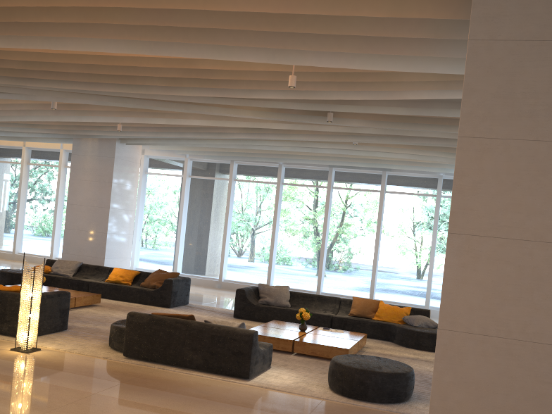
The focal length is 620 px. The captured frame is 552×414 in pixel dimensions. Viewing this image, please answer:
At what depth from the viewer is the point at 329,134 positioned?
37.7ft

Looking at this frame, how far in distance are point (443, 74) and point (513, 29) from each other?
3.28 m

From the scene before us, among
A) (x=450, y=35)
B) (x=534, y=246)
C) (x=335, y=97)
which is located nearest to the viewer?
(x=534, y=246)

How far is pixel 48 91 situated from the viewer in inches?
390

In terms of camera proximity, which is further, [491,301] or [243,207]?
[243,207]

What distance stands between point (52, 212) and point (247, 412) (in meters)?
14.7

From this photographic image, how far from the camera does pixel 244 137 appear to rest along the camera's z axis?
1236 centimetres

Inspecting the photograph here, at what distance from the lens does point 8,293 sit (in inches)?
322

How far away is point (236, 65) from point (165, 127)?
217 inches

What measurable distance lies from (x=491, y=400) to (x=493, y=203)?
124cm

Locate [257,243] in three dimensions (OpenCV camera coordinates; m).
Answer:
(-0.51, 0.99, 16.95)

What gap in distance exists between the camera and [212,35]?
253 inches

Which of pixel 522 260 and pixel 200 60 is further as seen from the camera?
pixel 200 60

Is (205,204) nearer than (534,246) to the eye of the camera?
No

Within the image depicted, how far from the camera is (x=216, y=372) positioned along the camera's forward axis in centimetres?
720

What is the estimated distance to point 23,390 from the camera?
5888mm

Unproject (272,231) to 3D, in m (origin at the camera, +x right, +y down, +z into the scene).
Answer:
(-0.10, 0.67, 16.61)

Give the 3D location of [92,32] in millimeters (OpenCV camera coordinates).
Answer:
(-1922, -1822, 6614)

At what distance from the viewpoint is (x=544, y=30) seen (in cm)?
396

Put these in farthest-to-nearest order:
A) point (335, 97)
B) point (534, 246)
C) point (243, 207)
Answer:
point (243, 207) > point (335, 97) > point (534, 246)

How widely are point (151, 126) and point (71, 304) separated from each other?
14.2 ft

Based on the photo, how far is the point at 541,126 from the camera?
3.93m

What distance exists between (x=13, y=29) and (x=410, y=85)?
178 inches
